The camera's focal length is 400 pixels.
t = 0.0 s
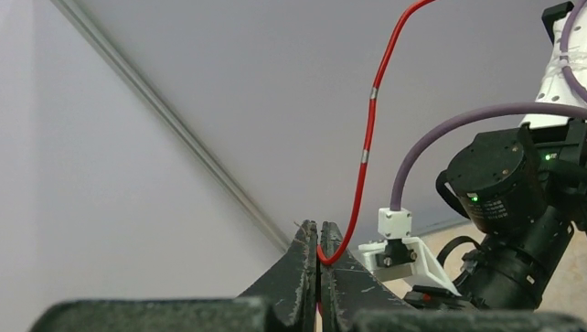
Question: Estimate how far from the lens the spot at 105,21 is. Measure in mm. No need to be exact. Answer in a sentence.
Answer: The camera is separated from the spot at 105,21 by 888 millimeters.

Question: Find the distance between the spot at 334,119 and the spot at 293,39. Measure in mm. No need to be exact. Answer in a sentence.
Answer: Taking depth into account, the spot at 334,119 and the spot at 293,39 are 189 millimeters apart.

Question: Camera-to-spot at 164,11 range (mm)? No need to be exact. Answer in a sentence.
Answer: The distance from the camera to the spot at 164,11 comes out to 836 millimeters.

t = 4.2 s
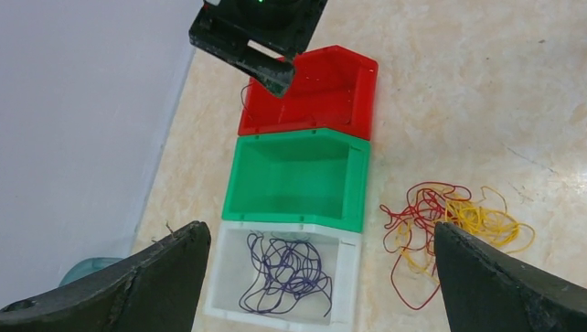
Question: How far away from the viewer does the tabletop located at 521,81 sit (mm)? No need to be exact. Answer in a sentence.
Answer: From the lens, the tabletop located at 521,81 is about 467 millimeters away.

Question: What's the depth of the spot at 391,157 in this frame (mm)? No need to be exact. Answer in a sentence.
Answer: From the lens, the spot at 391,157 is about 521 millimeters away.

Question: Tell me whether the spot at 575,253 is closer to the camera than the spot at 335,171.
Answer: Yes.

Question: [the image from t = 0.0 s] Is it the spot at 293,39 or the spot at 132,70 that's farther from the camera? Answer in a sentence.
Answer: Checking the spot at 293,39 against the spot at 132,70, the farther from the camera turns out to be the spot at 132,70.

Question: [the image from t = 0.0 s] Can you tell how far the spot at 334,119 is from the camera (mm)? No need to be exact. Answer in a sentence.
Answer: As far as I can tell, the spot at 334,119 is 874 millimeters from the camera.

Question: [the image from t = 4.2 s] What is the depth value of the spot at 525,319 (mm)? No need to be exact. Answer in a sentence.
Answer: The image puts the spot at 525,319 at a depth of 77 millimeters.

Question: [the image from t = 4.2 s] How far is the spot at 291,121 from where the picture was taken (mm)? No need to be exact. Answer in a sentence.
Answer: The spot at 291,121 sits 629 millimeters from the camera.

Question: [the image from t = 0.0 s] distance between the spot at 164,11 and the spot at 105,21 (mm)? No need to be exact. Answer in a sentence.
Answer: Between the spot at 164,11 and the spot at 105,21, the distance is 150 millimeters.

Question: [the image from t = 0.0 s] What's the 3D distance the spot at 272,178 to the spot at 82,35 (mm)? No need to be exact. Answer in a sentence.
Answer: The real-world distance between the spot at 272,178 and the spot at 82,35 is approximately 527 millimeters.

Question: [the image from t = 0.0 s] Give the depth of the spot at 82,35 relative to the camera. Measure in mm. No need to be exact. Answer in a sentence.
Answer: From the lens, the spot at 82,35 is about 886 millimeters away.

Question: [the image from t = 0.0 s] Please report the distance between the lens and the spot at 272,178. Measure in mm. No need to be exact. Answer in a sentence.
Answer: The depth of the spot at 272,178 is 1025 millimeters.

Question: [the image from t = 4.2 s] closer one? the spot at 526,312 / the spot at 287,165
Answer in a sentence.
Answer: In the depth comparison of the spot at 526,312 and the spot at 287,165, the closer one is the spot at 526,312.

